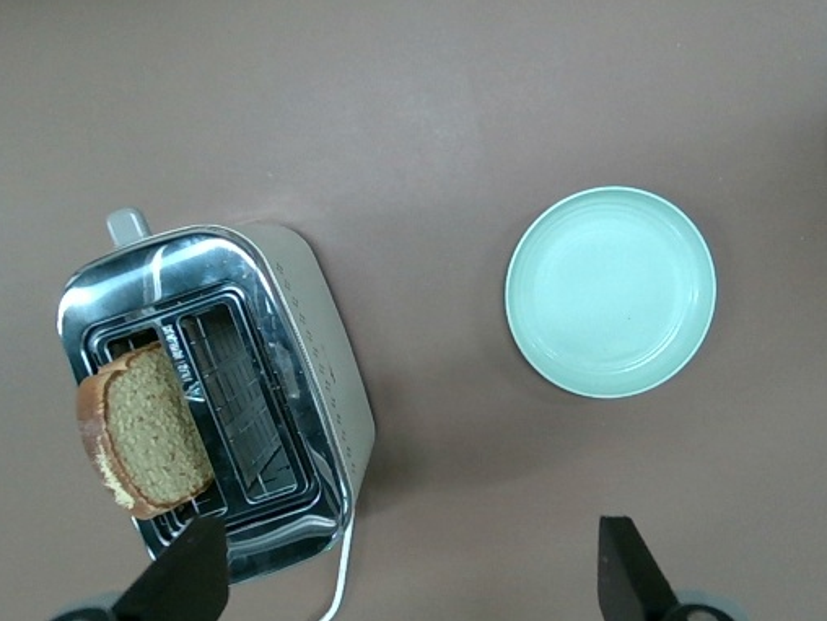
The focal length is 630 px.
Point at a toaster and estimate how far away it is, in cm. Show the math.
Position in the image: (233, 300)
Endpoints: (162, 233), (293, 563)
Size in the image = √((293 - 162)² + (563 - 233)²) = 355 px
True size ≈ 24.5 cm
Distance from the camera = focal length × true size / size in the image = 630 × 24.5 / 355 = 43.5 cm
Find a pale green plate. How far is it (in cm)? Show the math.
Position in the image: (609, 299)
Endpoints: (505, 292), (715, 292)
Size in the image = 715 - 505 = 210 px
True size ≈ 19.9 cm
Distance from the camera = focal length × true size / size in the image = 630 × 19.9 / 210 = 59.7 cm
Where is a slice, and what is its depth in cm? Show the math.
Position in the image: (140, 434)
Endpoints: (112, 362), (168, 509)
Size in the image = √((168 - 112)² + (509 - 362)²) = 157 px
True size ≈ 10.2 cm
Distance from the camera = focal length × true size / size in the image = 630 × 10.2 / 157 = 40.9 cm
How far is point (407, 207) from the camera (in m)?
0.596
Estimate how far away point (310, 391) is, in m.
0.431
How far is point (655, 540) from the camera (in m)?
0.639
